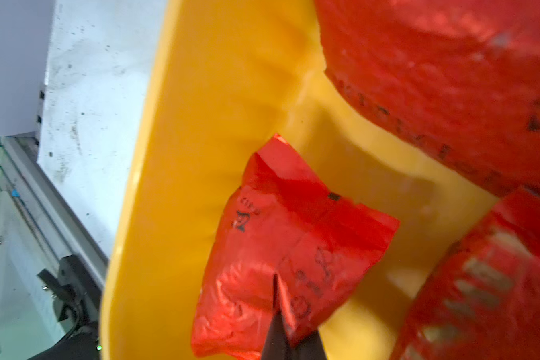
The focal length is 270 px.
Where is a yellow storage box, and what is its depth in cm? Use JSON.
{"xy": [239, 84], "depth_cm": 10.0}
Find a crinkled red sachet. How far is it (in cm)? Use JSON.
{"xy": [298, 238], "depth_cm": 8.0}
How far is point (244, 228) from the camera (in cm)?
8.5
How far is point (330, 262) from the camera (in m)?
0.077
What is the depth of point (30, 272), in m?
0.328
